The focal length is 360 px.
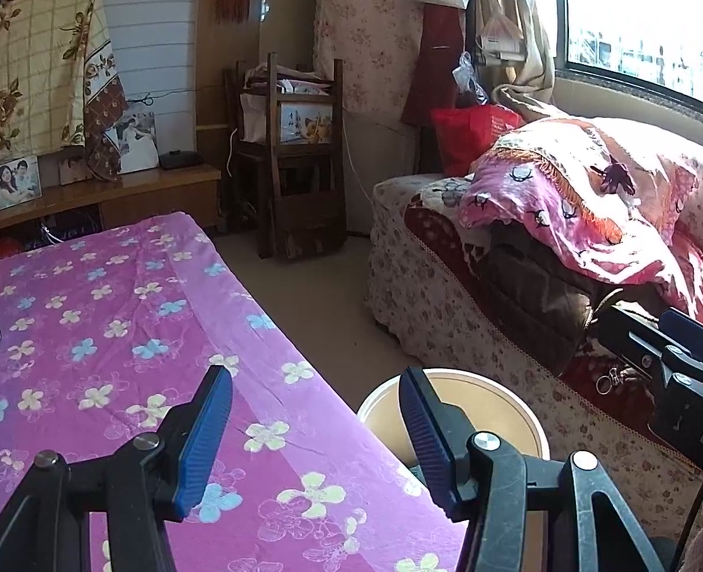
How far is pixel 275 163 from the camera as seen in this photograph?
136.7 centimetres

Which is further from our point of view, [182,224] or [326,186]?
[326,186]

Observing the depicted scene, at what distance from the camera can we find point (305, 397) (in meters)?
0.336

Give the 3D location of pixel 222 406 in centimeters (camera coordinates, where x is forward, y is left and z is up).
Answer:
(10.4, 4.1, -3.9)

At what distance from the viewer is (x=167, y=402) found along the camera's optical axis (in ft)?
0.989

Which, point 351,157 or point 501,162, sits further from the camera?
point 351,157

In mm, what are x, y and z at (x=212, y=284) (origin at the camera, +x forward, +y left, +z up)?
(506, 209, 2)

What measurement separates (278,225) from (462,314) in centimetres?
90.7

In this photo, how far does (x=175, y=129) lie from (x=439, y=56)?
4.163 feet

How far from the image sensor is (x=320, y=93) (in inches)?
55.63

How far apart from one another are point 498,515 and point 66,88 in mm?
1720

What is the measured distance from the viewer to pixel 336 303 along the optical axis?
4.272 ft

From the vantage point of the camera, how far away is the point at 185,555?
17.7 cm

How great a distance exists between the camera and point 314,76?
4.676 ft

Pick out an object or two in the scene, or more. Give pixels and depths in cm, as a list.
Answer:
- low cabinet (82, 197): 106.9 cm
- table (94, 405): 27.4 cm
- wooden chair (296, 162): 147.6 cm

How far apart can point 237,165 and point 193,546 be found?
5.706ft

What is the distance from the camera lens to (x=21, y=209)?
3.056 ft
